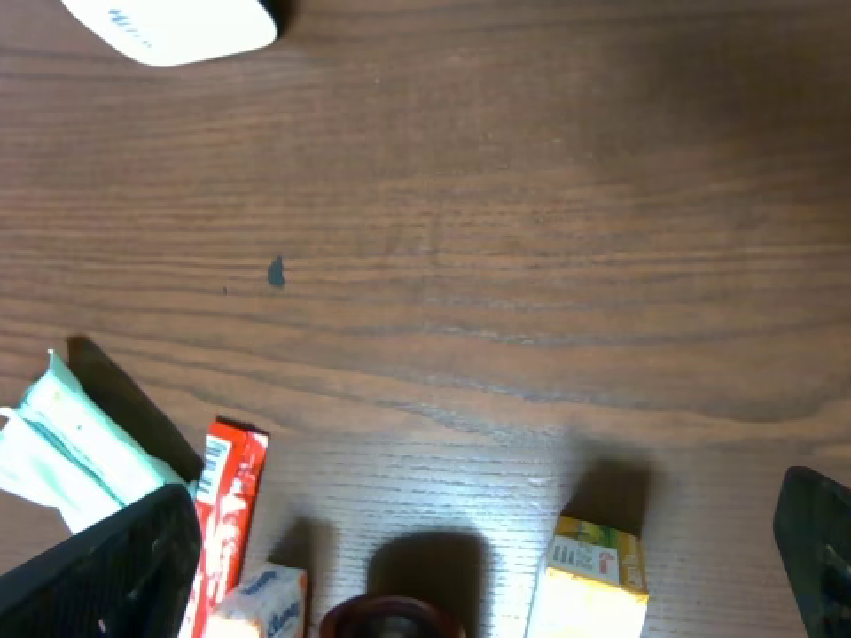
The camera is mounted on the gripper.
What lateral offset separates the red snack packet at (233, 458) from the gripper's fingertips? left: 4.9 inches
How far are you from the package at (591, 591)? Measure from the fingertips. 5.4 inches
Along the gripper's pointing direction, would the red snack packet at (233, 458) lie beyond a 8 inches advance? (yes/no) no
